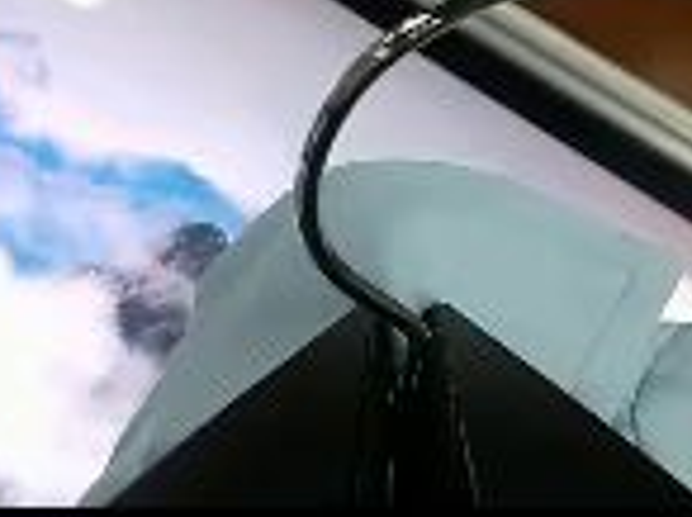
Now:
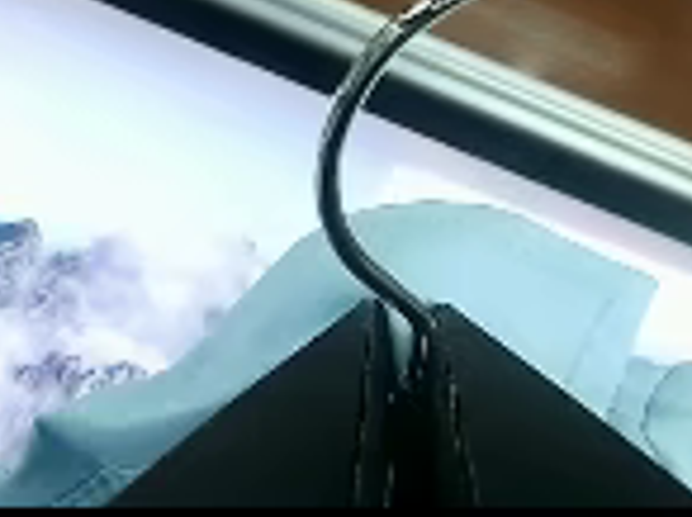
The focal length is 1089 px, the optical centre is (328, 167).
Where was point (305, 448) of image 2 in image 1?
on the gripper
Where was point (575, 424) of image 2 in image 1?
on the gripper
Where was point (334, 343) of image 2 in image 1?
on the gripper
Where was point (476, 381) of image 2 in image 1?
on the gripper
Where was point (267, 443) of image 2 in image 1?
on the gripper
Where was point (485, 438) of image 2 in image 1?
on the gripper
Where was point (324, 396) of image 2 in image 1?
on the gripper
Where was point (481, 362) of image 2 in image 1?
on the gripper
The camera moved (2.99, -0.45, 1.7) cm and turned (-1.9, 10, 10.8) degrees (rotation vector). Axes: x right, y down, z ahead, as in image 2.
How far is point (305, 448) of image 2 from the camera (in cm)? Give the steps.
In image 1: it moves with the camera, so can't triangulate
Depth ≈ 11.2 cm
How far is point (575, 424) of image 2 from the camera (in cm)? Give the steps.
In image 1: it moves with the camera, so can't triangulate
Depth ≈ 11.9 cm
